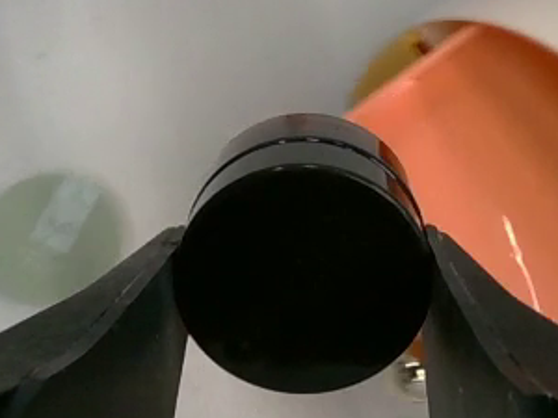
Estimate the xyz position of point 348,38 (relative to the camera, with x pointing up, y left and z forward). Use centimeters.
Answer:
(12.5, -5.1, 52.5)

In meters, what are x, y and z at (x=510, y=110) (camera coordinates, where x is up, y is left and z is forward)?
(0.046, -0.109, 0.333)

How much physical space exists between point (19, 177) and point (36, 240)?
5.3cm

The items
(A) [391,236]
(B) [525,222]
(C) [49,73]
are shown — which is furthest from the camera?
(C) [49,73]

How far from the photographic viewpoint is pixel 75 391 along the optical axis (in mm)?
81

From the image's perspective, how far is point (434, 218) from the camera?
32.1cm

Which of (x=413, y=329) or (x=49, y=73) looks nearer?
(x=413, y=329)

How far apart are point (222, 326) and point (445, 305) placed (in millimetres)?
45

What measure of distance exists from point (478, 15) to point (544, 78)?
5.2 cm

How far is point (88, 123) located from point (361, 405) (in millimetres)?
252

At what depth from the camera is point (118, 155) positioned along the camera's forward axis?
0.472m

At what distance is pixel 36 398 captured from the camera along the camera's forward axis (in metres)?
0.072

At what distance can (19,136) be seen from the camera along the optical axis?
1.511 ft

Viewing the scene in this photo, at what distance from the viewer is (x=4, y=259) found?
418mm

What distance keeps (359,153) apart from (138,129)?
1.175ft

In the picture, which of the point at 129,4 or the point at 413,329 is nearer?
the point at 413,329

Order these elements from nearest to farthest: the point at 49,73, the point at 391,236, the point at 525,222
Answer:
the point at 391,236 → the point at 525,222 → the point at 49,73

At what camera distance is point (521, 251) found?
1.072ft

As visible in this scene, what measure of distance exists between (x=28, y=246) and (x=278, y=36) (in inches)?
8.62

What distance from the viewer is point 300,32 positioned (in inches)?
20.38

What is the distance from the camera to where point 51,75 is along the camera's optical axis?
472mm

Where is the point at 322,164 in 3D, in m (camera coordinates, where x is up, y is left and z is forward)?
(0.008, -0.008, 0.126)

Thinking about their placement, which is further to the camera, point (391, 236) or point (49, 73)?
point (49, 73)
